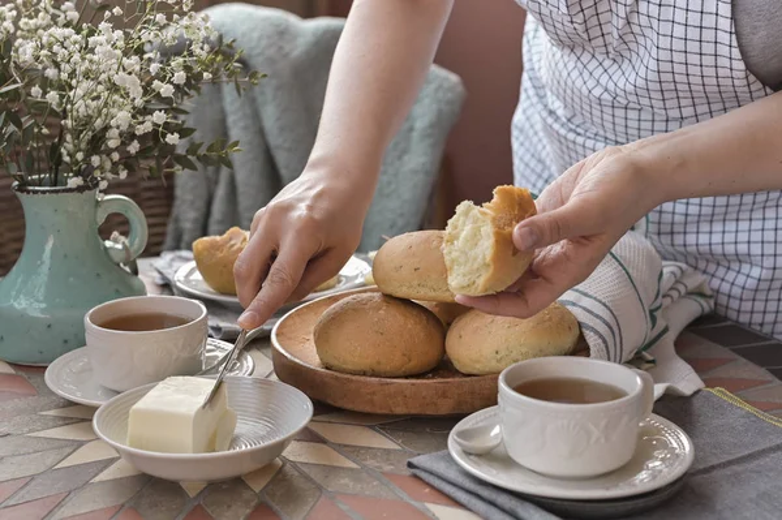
Depth estimate for the small white plate near (x=621, y=482), please. Use cm. Number only.
95
Please estimate how far the striped kitchen towel near (x=641, y=310) lies from the wooden plate near (x=370, y=389). Use cm. Number only.
24
What's the z-distance of the wooden plate near (x=370, y=389) from the camera, in cm? Number only.
108
Depth ordering question: the spot at (x=750, y=295) in front of the white teacup near (x=574, y=422) relative to the camera? Yes or no?
No
